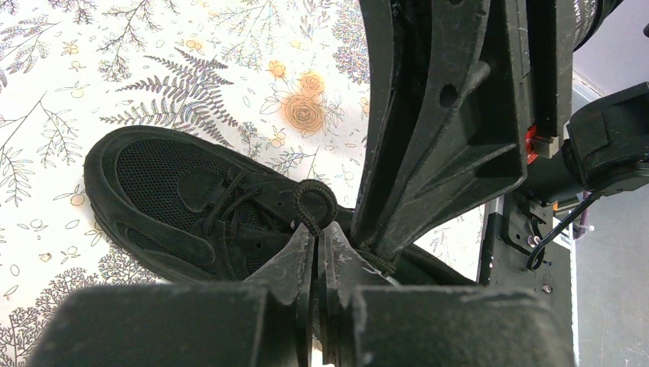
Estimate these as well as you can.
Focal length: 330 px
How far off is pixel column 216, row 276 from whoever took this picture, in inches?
Approximately 7.6 inches.
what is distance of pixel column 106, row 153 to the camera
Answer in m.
Maybe 0.191 metres.
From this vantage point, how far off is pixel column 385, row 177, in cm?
The depth is 15.6 centimetres.
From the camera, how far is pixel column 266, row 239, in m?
About 0.183 metres from the camera.
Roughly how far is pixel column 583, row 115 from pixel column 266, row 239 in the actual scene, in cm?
The distance is about 33.9 centimetres.
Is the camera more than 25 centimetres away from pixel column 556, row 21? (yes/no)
No.
